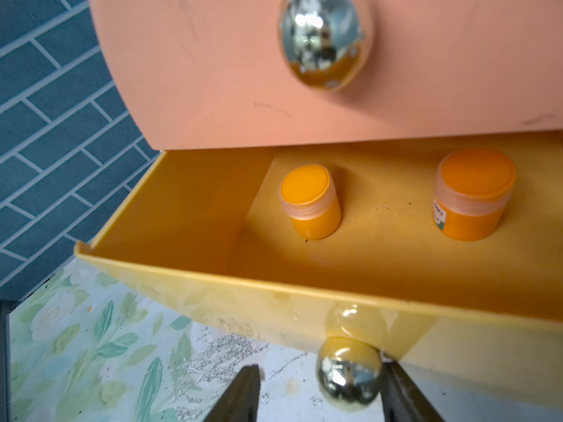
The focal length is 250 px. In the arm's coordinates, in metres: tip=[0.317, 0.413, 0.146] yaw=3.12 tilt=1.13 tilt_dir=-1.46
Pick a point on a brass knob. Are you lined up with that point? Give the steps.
Brass knob: at (325, 30)
Spot straight below the gripper: (314, 374)
Error right in the image ≈ 0.025 m
Error up in the image ≈ 0.046 m
Image right, in the arm's axes = (cos(yaw), sin(yaw)) = (cos(3.12), sin(3.12)) = (-1.000, 0.022)
Image up, in the arm's axes = (-sin(yaw), cos(yaw)) = (-0.022, -1.000)
Move = error right * image right + error up * image up = 0.025 * (-1.000, 0.022) + 0.046 * (-0.022, -1.000) = (-0.026, -0.045) m
Target = tip + move = (0.317, 0.413) + (-0.026, -0.045) = (0.291, 0.368) m
Length of the move = sqrt((-0.026)^2 + (-0.045)^2) = 0.052 m
Lined up (within 0.02 m)? 0.052 >= 0.02, so no
